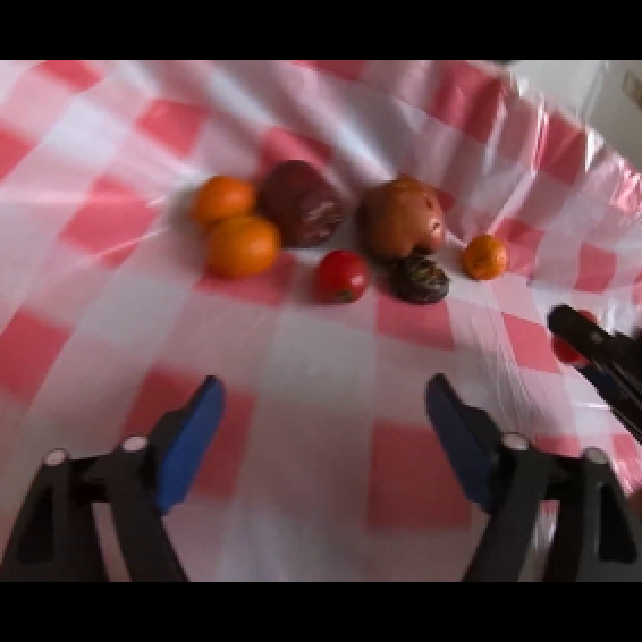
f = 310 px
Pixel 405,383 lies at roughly seventeen centimetres from the camera.
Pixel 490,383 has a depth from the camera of eighteen centimetres.
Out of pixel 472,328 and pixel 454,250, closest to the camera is pixel 472,328.
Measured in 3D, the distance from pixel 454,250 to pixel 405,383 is sixteen centimetres.
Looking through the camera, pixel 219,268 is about eighteen centimetres away.
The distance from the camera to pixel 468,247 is twenty-four centimetres.
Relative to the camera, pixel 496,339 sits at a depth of twenty-one centimetres.
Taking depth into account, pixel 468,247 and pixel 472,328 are eight centimetres apart.
